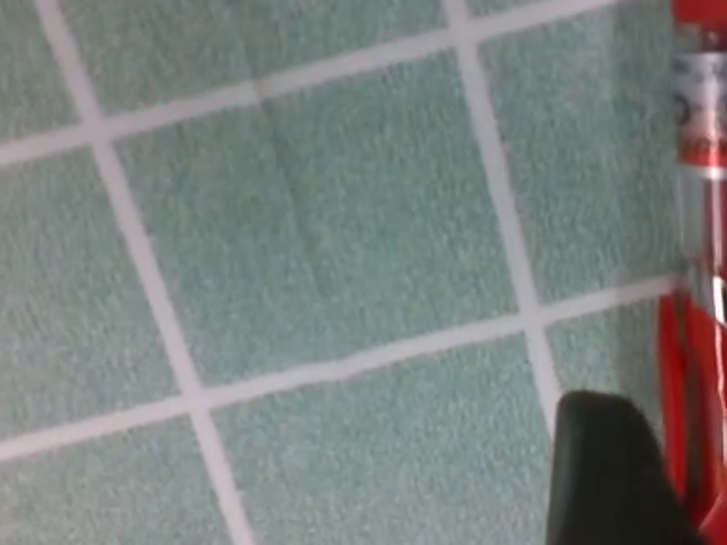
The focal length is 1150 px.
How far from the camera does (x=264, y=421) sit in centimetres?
18.0

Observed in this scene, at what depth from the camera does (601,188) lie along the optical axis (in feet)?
0.554

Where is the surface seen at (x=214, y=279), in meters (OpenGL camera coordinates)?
(-0.022, -0.001, -0.174)

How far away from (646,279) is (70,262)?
0.086 m

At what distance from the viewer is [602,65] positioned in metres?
0.164

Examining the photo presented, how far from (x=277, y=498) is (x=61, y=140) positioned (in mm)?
64

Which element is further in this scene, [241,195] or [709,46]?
[241,195]

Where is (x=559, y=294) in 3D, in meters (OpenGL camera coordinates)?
(0.030, -0.003, -0.174)

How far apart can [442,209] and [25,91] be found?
0.062m

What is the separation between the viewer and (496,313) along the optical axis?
0.573ft

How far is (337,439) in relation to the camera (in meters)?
0.181

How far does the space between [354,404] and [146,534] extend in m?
0.040

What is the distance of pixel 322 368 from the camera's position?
177 millimetres

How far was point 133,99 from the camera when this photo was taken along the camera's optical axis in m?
0.167

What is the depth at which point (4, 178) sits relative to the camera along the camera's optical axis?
0.170 metres

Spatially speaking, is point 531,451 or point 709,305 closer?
point 709,305
